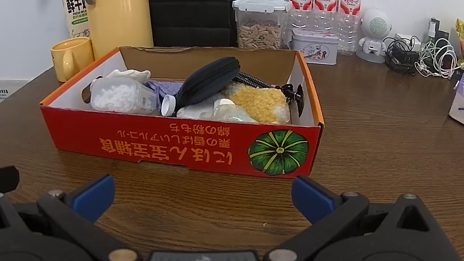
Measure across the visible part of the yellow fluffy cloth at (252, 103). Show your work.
Physical span ≈ 6.8 cm
Endpoints: (231, 100), (288, 108)
Span in pixels = √((288 − 231)² + (108 − 100)²) = 58 px
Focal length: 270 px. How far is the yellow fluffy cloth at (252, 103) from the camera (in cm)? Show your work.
Depth = focal length × physical span ÷ span in pixels = 270 × 6.8 ÷ 58 = 31.7 cm
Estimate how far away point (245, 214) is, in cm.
24.0
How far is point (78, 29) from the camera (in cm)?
62.1
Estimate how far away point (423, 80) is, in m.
0.484
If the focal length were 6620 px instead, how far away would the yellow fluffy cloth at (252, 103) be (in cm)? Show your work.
Depth = focal length × physical span ÷ span in pixels = 6620 × 6.8 ÷ 58 = 776.1 cm
